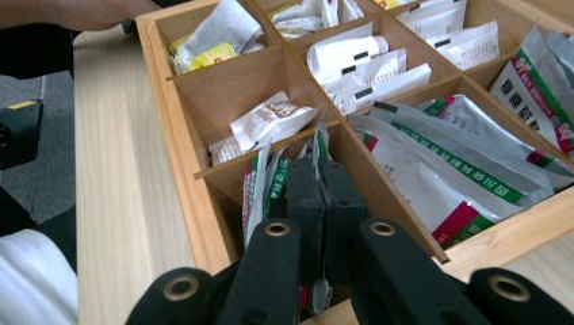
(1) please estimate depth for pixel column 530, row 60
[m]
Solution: 0.140 meters
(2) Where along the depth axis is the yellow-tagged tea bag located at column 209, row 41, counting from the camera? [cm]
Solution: 20.0 centimeters
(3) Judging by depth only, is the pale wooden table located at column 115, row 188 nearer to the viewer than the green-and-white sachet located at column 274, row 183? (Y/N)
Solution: N
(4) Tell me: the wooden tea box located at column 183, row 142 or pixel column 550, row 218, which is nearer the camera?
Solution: pixel column 550, row 218
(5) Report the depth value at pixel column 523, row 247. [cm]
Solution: 10.0 centimeters
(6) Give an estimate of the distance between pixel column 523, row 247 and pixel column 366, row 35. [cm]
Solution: 14.8 centimeters
